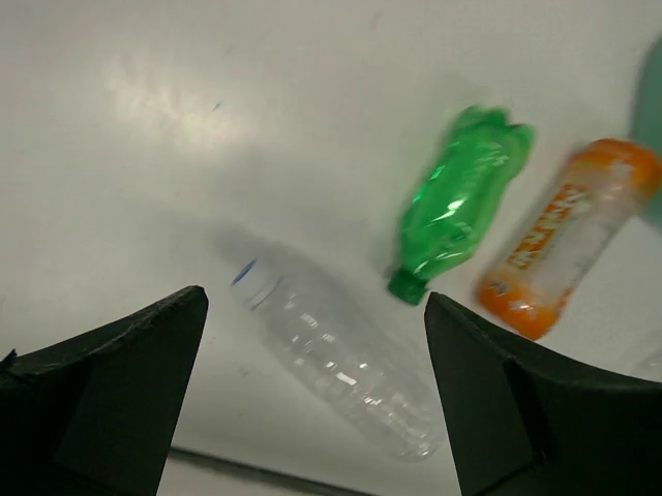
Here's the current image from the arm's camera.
To reach the green bottle at (449, 216), the white cap at (256, 279) would have to move horizontally in the image, toward the right.
The gripper lines up with the orange-ended bottle at (610, 180) by moving to the right.
In this shot, the vertical image direction of the orange-ended bottle at (610, 180) with respect to the white cap at (256, 279) is up.
